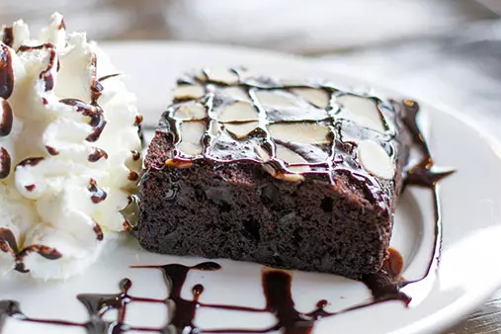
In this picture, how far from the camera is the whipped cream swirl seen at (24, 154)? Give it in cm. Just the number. 29.9
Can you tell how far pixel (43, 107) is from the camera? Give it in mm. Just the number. 295
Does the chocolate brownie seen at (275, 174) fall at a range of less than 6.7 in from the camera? no
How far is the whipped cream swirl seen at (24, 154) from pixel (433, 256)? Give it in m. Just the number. 0.115
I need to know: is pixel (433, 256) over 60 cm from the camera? no
